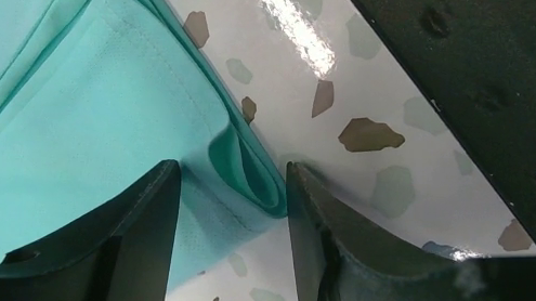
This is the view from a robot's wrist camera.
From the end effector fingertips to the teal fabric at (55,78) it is 9 cm.
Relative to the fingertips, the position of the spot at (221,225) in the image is lower.
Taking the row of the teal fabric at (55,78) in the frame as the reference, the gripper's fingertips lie below it.
